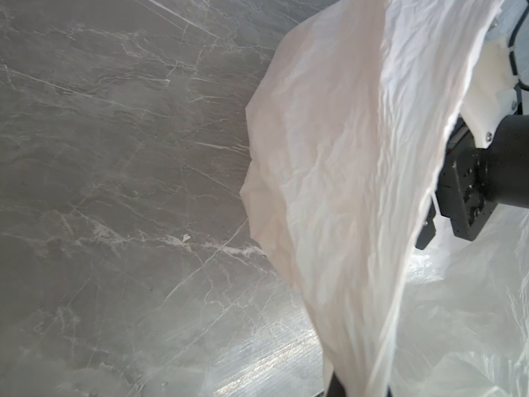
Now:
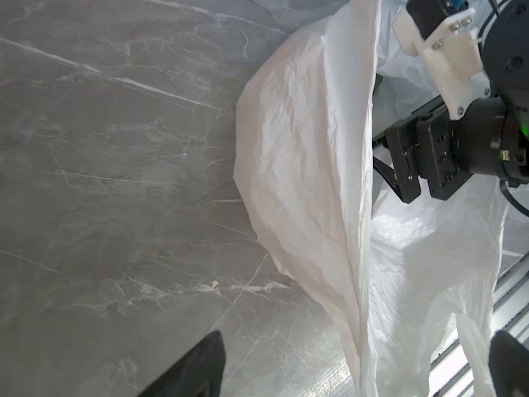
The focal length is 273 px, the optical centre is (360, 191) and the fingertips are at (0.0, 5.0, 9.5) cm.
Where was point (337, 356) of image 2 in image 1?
[313, 337]
